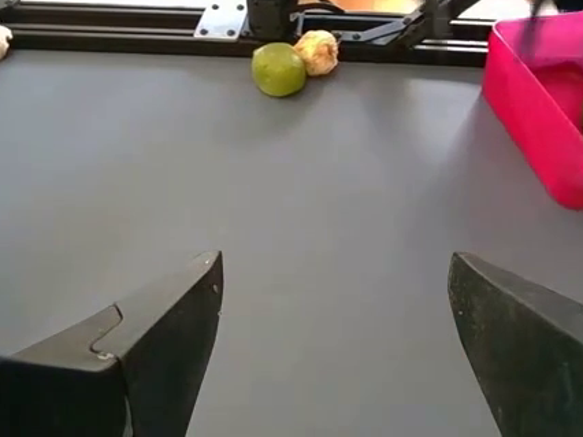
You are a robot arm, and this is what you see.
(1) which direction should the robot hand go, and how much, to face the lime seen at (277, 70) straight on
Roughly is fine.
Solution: 3 cm left and 2 cm up, then it's aligned.
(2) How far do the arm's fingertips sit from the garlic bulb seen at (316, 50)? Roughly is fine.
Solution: Approximately 37 cm.
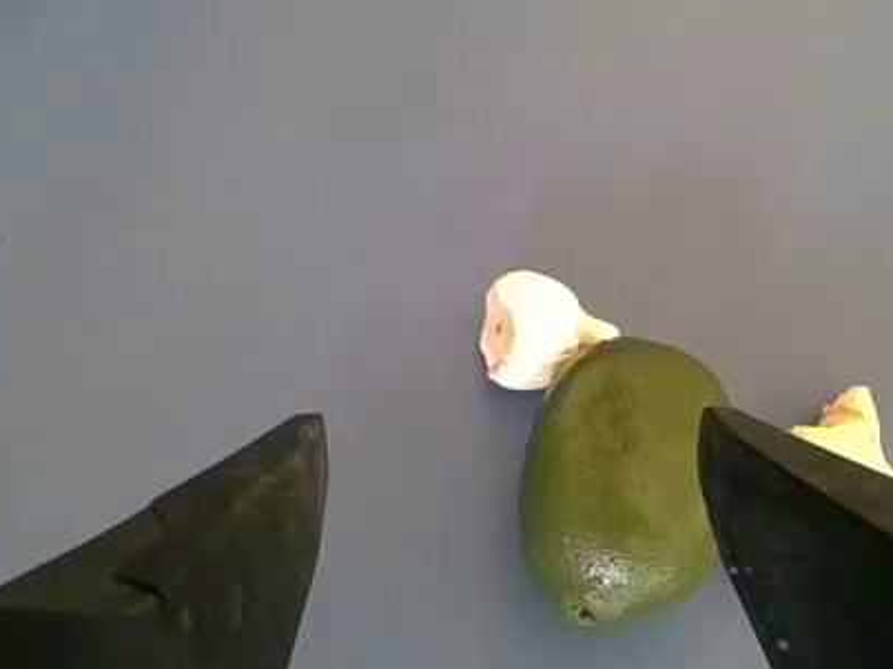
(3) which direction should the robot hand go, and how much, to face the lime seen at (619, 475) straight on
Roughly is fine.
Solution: 3 cm right and 3 cm down, then it's aligned.
